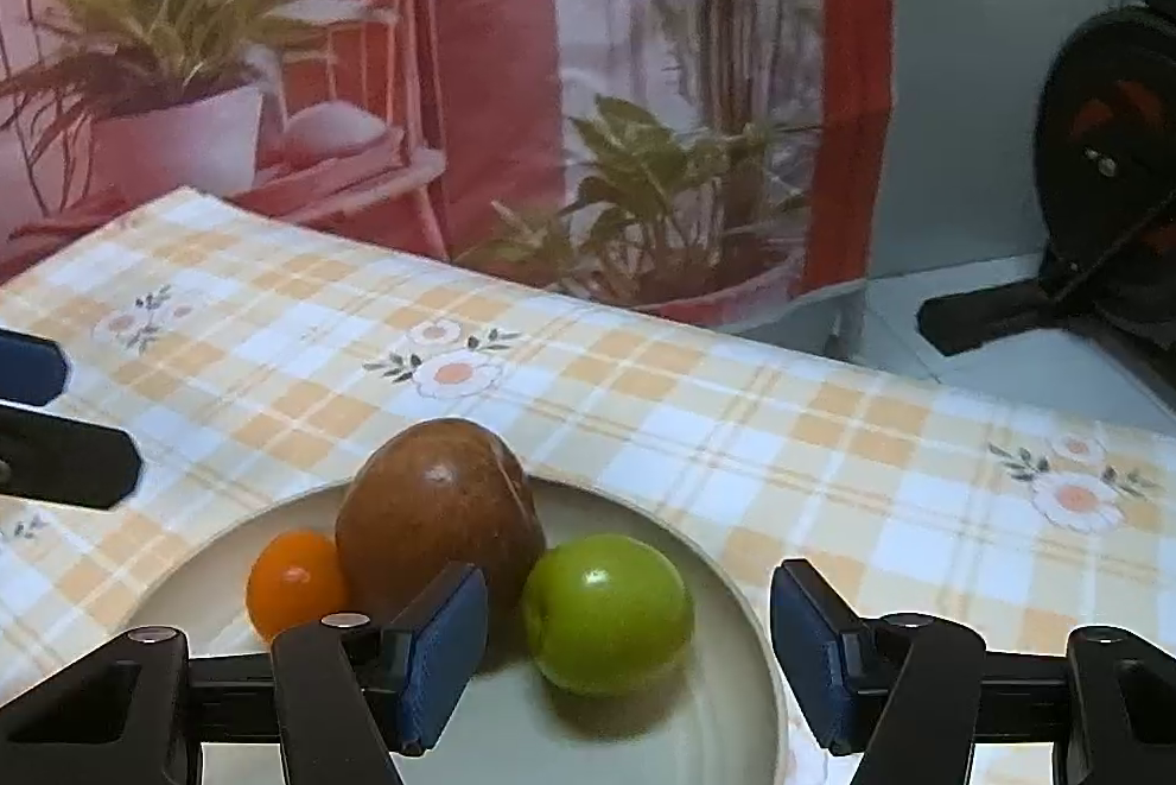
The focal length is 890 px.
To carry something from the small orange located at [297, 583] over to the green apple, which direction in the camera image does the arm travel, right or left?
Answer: right
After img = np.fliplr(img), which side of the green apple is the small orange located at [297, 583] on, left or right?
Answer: right
